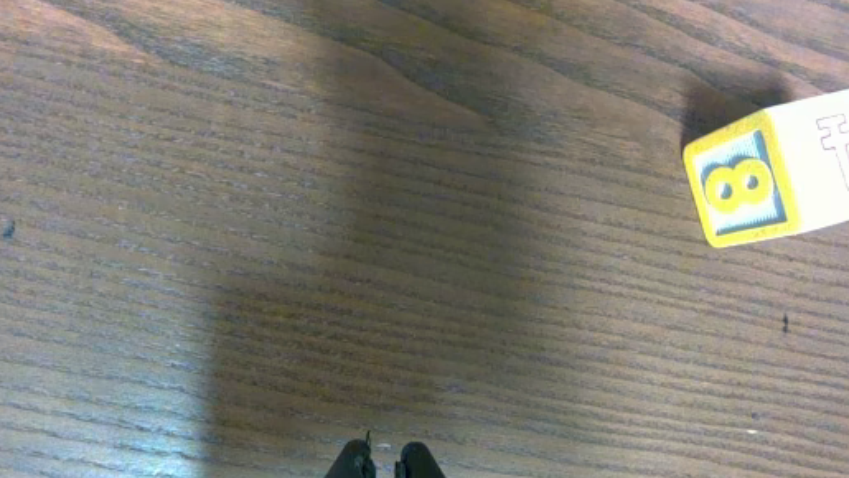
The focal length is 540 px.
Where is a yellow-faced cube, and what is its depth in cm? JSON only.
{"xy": [795, 165], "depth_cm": 11.9}
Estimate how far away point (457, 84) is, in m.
0.141
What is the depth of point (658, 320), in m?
0.144
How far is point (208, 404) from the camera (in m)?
0.125
